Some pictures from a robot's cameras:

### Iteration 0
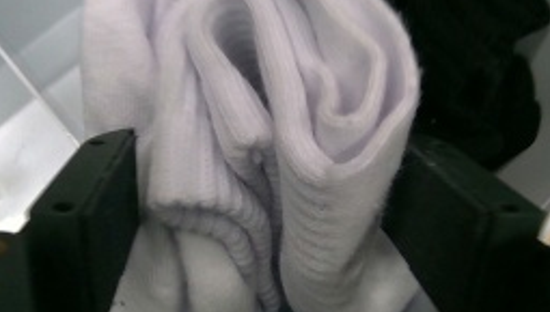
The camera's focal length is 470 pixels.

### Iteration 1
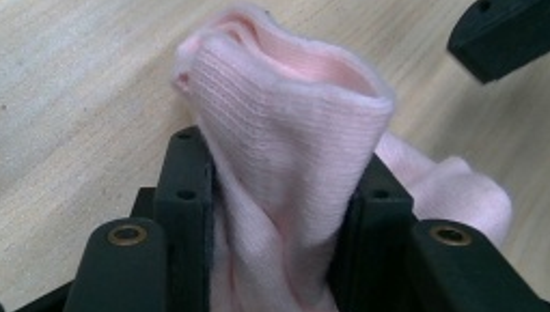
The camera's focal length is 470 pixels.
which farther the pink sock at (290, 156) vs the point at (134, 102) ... The point at (134, 102)
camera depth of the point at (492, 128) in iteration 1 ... 15.6 centimetres

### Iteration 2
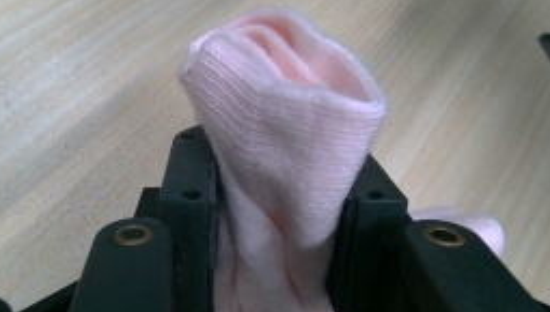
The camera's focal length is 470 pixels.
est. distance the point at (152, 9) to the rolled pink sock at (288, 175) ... 9.2 centimetres
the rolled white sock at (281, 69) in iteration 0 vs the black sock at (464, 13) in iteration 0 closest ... The rolled white sock
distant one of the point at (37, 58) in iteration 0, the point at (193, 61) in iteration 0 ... The point at (37, 58) in iteration 0
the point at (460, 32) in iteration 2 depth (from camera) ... 20.7 centimetres
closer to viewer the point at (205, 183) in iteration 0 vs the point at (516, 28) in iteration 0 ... The point at (205, 183) in iteration 0
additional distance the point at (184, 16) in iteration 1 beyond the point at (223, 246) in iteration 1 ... 3.6 centimetres
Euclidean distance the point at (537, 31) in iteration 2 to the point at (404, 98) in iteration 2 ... 10.0 centimetres
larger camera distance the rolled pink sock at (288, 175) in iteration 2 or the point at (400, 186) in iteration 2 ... The point at (400, 186) in iteration 2
